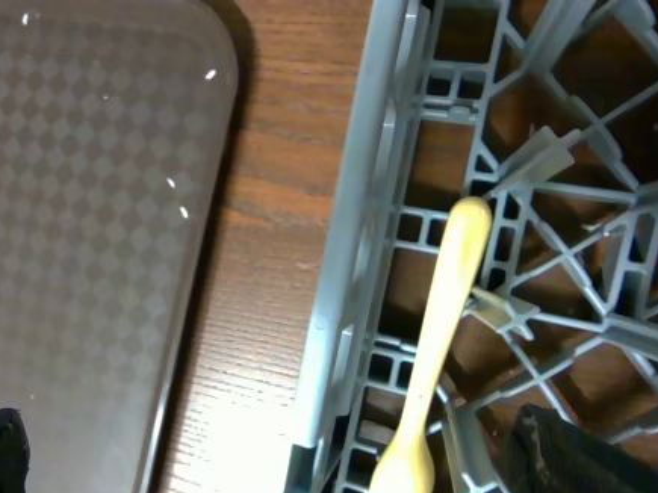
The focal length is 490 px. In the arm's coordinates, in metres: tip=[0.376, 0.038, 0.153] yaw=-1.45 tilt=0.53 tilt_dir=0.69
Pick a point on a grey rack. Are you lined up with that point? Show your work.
Grey rack: pixel (395, 103)
Spot straight below the gripper: (317, 384)
Error right in the picture ≈ 0.022 m
Error up in the picture ≈ 0.091 m
Picture right, in the arm's axes = (cos(yaw), sin(yaw)) = (cos(-1.45), sin(-1.45)) = (0.121, -0.993)
Picture up, in the arm's axes = (-sin(yaw), cos(yaw)) = (0.993, 0.121)
Move = error right * picture right + error up * picture up = 0.022 * (0.121, -0.993) + 0.091 * (0.993, 0.121) = (0.093, -0.011) m
New position = tip + move = (0.376, 0.038) + (0.093, -0.011) = (0.469, 0.027) m
Distance to move = sqrt(0.093^2 + (-0.011)^2) = 0.094 m
Lined up (within 0.02 m)? 0.094 >= 0.02, so no
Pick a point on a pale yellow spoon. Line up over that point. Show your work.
Pale yellow spoon: pixel (403, 481)
Spot straight below the gripper: (317, 384)
Error right in the picture ≈ 0.024 m
Error up in the picture ≈ -0.054 m
Picture right, in the arm's axes = (cos(yaw), sin(yaw)) = (cos(-1.45), sin(-1.45)) = (0.121, -0.993)
Picture up, in the arm's axes = (-sin(yaw), cos(yaw)) = (0.993, 0.121)
Move = error right * picture right + error up * picture up = 0.024 * (0.121, -0.993) + (-0.054) * (0.993, 0.121) = (-0.051, -0.030) m
New position = tip + move = (0.376, 0.038) + (-0.051, -0.030) = (0.325, 0.008) m
Distance to move = sqrt((-0.051)^2 + (-0.030)^2) = 0.059 m
Lined up before the move (within 0.02 m)? 0.059 >= 0.02, so no
